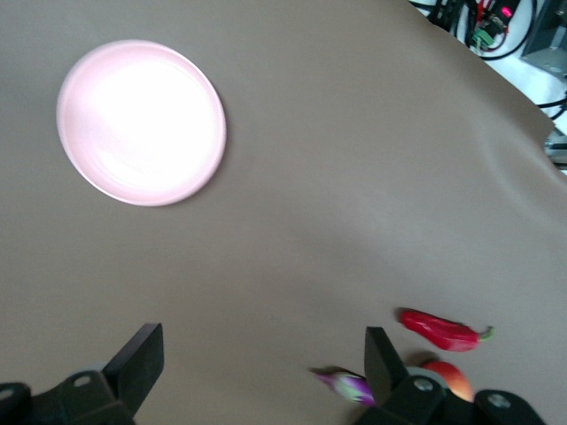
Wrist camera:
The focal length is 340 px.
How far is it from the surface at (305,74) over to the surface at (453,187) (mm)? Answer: 279 mm.
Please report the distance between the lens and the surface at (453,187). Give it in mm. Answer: 523 mm.
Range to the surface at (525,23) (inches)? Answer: 19.3 in.
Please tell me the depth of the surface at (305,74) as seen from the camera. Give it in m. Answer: 0.464 m.
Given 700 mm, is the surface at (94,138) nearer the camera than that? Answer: Yes.
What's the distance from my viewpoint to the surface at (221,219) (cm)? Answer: 48.5 cm.
